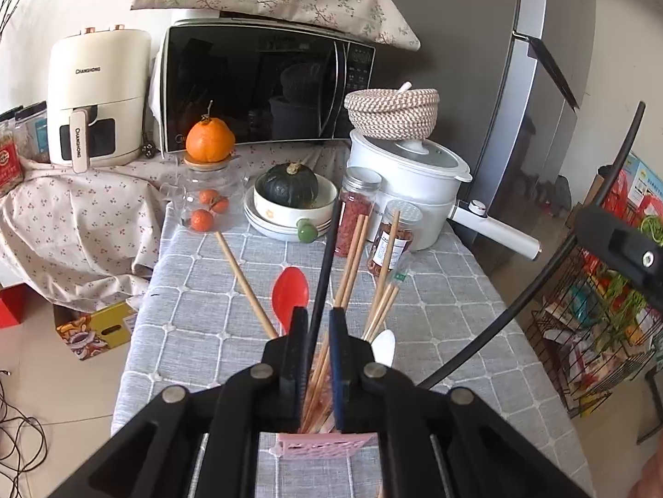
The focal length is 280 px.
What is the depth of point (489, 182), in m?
0.561
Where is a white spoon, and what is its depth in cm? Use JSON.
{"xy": [383, 345], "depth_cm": 19.1}
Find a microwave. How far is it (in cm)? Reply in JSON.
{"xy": [279, 80], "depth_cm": 48.3}
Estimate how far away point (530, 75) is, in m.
0.389
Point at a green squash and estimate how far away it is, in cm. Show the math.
Position in the image: (289, 184)
Opposite edges: (260, 177), (318, 191)
Size in the image = sqrt((318 - 260)**2 + (191 - 177)**2) = 60 px
Physical size ~ 10.5 cm
Distance from the camera = focal length * physical size / size in the image = 280 * 10.5 / 60 = 49.0 cm
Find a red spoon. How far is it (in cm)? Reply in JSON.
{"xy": [291, 286], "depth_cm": 19.6}
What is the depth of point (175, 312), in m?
0.330
